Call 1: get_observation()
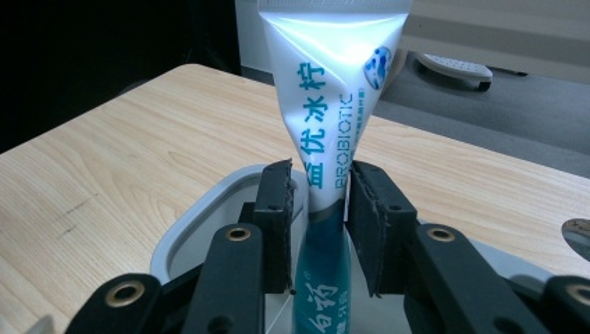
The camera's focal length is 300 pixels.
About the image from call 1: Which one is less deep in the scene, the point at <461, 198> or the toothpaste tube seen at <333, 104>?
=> toothpaste tube seen at <333, 104>
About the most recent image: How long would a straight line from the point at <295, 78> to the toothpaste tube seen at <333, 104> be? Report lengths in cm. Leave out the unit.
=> 1.2
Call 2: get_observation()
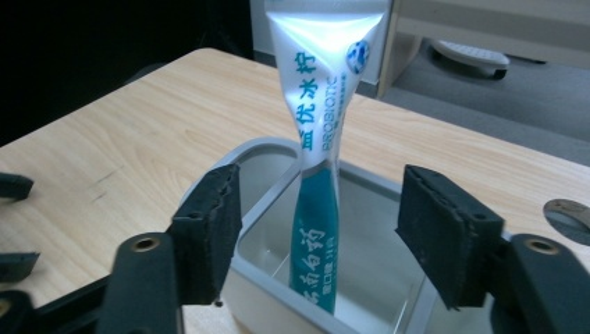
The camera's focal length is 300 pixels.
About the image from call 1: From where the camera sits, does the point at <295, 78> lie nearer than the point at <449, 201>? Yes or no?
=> Yes
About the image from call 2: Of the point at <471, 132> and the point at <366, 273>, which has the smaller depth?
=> point at <366, 273>
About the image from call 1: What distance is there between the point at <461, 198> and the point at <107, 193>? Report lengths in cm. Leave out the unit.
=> 33.7
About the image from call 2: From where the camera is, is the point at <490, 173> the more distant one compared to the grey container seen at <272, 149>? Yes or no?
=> Yes
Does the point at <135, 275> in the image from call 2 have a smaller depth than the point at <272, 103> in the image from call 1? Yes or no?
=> Yes
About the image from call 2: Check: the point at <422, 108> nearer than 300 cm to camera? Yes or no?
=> Yes
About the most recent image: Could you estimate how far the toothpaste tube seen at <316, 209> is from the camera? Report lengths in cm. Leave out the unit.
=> 11.3
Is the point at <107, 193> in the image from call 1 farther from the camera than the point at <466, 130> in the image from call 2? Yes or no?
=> No
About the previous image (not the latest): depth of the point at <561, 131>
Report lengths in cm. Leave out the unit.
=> 132.9
